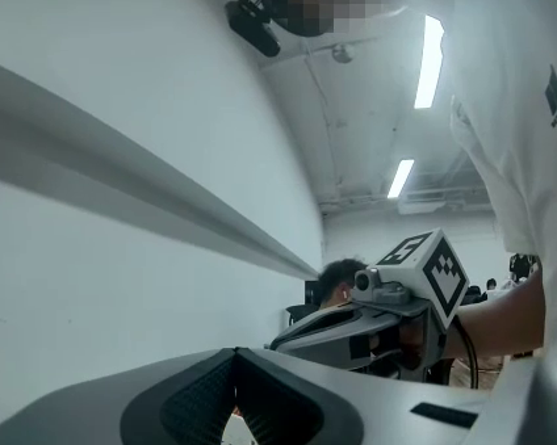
Operator: How much distance separates the camera from the spot at pixel [84, 292]? No need to be exact. Don't use digits.
Robot: thirteen inches
Operator: Compute the depth of the spot at pixel [75, 307] in camera coordinates. No need to be exact. Don't use digits.
Robot: twelve inches
Operator: What's the z-distance of the spot at pixel [388, 293] from the camera? No need to be exact. Don't use digits.
Robot: seven inches
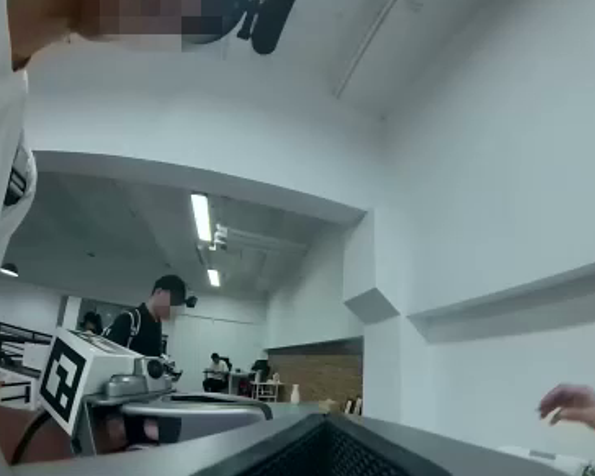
Operator: How much distance separates the camera from the spot at pixel [285, 242]? No need to be exact. Don't use digits.
Robot: one hundred thirty-seven inches
Operator: Compute the depth of the spot at pixel [445, 432] in camera coordinates. No need to be exact. Don't use digits.
Robot: thirty-three inches
Operator: What's the z-distance of the spot at pixel [533, 329] from the camera? No need to be exact. Don't use digits.
Robot: twenty-five inches
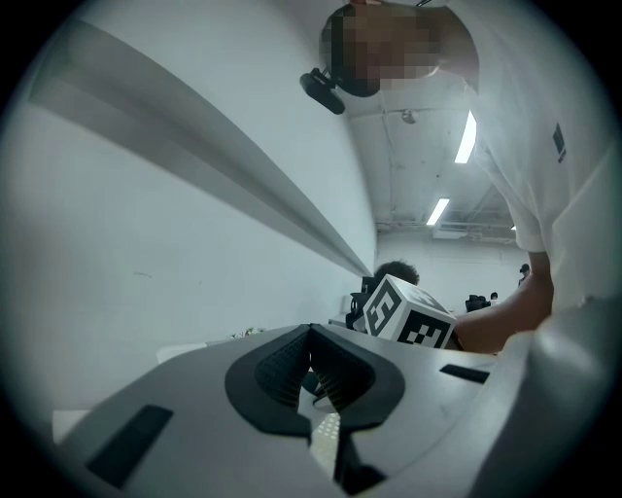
Operator: How much distance separates the camera from the spot at pixel [267, 170]? No need to be exact. Don't use digits.
Robot: twenty-one inches
Operator: Compute the depth of the spot at pixel [429, 247] in camera coordinates. No need to be exact. Don't use digits.
Robot: one hundred fifty-six inches
Operator: What's the z-distance of the spot at pixel [319, 369] from the camera? No need to be exact. Don't use digits.
Robot: three inches
